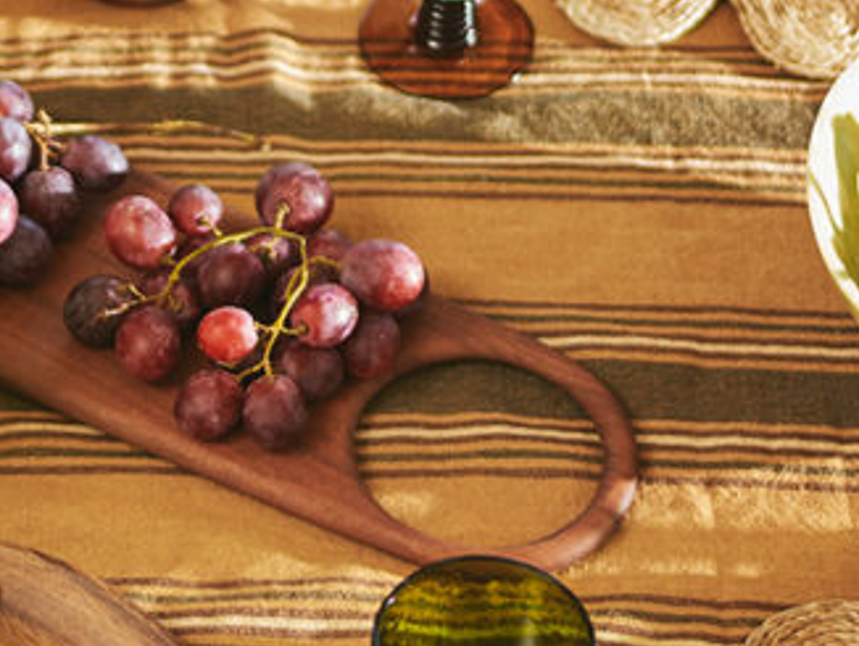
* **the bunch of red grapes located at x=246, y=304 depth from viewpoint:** 1.3 meters.
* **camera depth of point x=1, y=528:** 1.3 meters.
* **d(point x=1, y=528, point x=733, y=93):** 0.4 meters.
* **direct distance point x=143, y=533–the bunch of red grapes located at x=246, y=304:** 0.1 meters.
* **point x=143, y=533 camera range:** 1.3 meters.
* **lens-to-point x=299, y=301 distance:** 1.3 meters.
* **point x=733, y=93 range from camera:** 1.4 meters.
